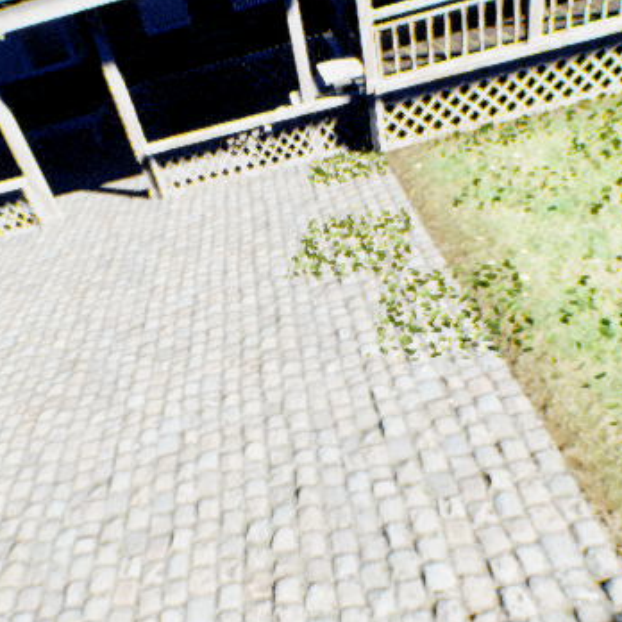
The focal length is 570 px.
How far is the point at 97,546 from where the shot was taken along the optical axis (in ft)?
14.6

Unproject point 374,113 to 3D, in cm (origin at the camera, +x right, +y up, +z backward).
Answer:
(100, 318, -977)

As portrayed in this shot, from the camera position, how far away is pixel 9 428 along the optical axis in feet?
19.4

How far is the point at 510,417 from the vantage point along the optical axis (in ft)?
15.8

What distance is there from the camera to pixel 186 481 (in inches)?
191

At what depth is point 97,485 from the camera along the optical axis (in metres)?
5.01

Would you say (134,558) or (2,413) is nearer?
(134,558)

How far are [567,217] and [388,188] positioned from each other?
2.63 m

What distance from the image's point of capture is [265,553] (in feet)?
13.6

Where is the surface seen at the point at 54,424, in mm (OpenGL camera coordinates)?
(-2738, -1224, -5829)

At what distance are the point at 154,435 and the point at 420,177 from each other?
18.8 feet

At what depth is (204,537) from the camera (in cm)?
435

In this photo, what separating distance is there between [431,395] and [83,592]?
10.9 feet

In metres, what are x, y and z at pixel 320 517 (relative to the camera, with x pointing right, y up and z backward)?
(0.07, -1.62, -4.33)

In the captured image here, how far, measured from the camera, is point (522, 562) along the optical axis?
3.78 metres

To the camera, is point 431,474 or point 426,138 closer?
point 431,474

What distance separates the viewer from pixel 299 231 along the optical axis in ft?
27.3

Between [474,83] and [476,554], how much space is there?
315 inches

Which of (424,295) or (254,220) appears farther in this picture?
(254,220)

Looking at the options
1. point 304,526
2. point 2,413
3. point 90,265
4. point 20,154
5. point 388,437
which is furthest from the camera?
point 20,154

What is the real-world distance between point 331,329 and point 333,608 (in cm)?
312

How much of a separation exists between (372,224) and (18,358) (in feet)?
16.4

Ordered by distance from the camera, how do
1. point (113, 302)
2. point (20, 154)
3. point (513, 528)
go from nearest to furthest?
point (513, 528)
point (113, 302)
point (20, 154)
